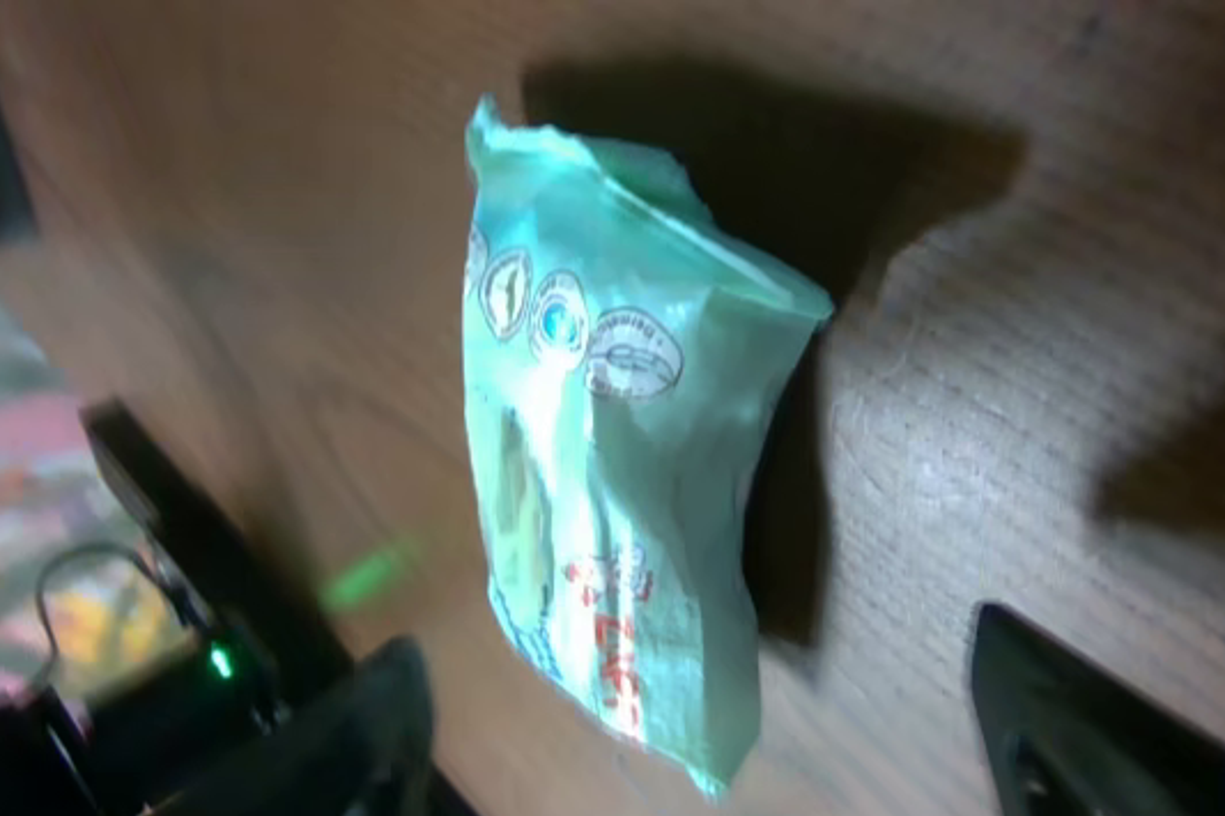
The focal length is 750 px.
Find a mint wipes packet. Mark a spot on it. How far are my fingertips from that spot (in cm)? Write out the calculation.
Where the fingertips would meet: pixel (676, 684), depth ≈ 9.5 cm
Mint wipes packet: pixel (642, 322), depth ≈ 10.3 cm
Forward = object depth − fingertip depth = 10.3 − 9.5 = 0.8 cm
Right of the fingertips ≈ -0.5 cm
Down from the fingertips ≈ -4.7 cm
Straight-line distance = √(forward² + right² + down²) = √(0.8² + (-0.5)² + (-4.7)²) = 4.8 cm
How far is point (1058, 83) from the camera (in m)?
0.086
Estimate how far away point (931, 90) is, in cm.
9.5
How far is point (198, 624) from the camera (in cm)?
39.0
